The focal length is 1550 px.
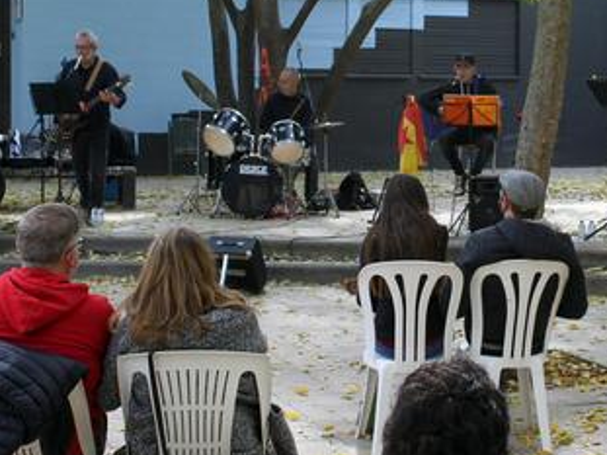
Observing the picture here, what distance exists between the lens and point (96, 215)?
13.6 meters

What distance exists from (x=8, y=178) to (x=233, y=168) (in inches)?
223

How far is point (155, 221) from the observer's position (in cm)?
1411

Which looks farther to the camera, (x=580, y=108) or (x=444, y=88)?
(x=580, y=108)

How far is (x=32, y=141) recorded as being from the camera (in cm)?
1745

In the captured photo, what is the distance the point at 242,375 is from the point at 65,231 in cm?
69

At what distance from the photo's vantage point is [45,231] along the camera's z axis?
4.59 metres

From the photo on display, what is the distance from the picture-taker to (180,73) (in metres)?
21.4

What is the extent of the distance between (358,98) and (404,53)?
3.19 ft

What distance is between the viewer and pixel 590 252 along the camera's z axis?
11575mm

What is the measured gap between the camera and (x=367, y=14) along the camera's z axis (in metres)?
17.5

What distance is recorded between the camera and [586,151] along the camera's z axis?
2341cm

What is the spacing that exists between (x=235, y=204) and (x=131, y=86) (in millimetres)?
7301

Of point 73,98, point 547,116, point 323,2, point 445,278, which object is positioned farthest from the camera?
point 323,2

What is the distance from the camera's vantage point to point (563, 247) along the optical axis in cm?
647

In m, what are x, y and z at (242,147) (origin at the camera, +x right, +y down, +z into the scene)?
(-0.55, -0.74, 14.31)

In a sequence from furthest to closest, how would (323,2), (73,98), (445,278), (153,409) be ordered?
(323,2) > (73,98) > (445,278) > (153,409)

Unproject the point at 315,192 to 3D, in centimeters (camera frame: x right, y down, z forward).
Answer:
(12, -34, 1513)

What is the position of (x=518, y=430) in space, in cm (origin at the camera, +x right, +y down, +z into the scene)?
(95, 90, 680)

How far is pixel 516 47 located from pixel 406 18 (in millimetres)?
1788

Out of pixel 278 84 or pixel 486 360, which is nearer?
pixel 486 360

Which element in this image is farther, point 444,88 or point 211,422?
point 444,88

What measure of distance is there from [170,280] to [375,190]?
44.4ft
